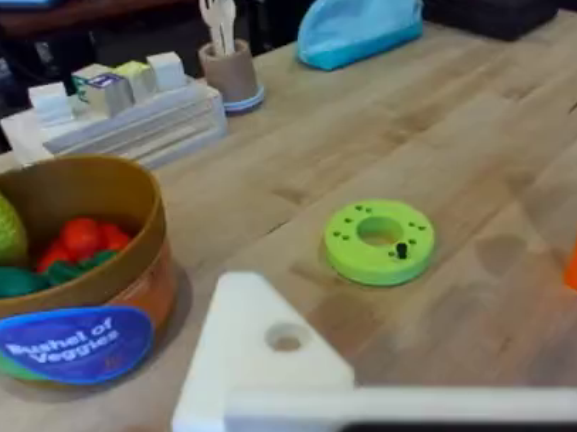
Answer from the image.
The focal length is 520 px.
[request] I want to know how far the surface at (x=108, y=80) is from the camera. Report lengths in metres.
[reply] 0.529 metres
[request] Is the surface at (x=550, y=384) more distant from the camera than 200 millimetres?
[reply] Yes
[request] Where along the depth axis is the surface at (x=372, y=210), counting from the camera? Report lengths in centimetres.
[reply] 43.1 centimetres
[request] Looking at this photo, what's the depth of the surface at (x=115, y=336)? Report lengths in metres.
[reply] 0.319 metres
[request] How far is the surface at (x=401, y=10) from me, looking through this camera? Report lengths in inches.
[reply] 29.2 inches
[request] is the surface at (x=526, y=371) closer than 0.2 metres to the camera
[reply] No
